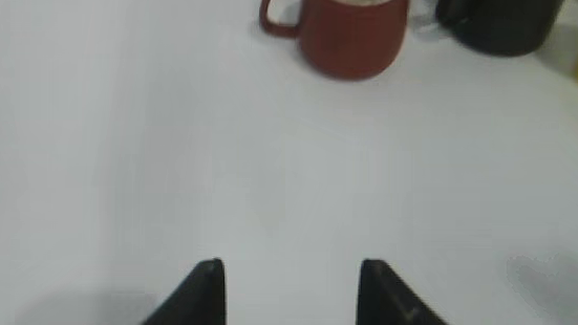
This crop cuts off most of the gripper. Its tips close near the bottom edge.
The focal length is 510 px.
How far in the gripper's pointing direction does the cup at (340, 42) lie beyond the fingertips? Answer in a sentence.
The fingertips would come level with the cup at (340, 42) after a forward move of 12.1in.

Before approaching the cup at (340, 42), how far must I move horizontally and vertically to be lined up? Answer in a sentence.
The end effector points straight at the cup at (340, 42) after shifting 1.7in to the right and 0.6in up.

